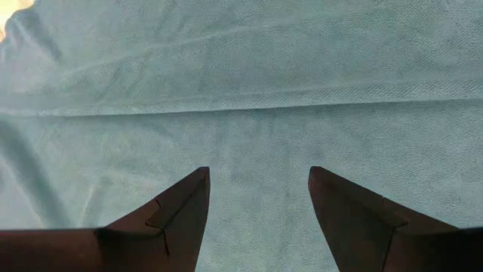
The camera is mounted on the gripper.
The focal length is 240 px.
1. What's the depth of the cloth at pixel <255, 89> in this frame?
about 7.3 inches
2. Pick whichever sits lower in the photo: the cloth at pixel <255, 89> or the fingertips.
the fingertips
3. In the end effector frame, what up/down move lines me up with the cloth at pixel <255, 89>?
0.9 inches up
